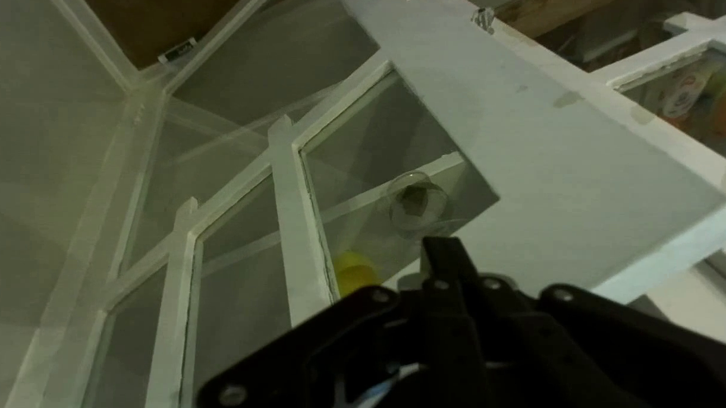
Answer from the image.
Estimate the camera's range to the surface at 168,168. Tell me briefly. Approximately 69.5 cm.
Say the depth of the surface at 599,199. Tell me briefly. 17.3 cm from the camera.
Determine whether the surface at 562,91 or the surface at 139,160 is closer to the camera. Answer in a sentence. The surface at 562,91 is nearer.
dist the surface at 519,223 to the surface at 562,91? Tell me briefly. About 7.5 cm apart.
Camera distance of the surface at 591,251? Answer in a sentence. The depth is 16.3 cm.
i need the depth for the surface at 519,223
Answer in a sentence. It's roughly 18.7 cm from the lens.
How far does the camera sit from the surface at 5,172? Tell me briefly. Approximately 51.6 cm.
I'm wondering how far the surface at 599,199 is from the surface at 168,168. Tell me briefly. Approximately 66.2 cm.
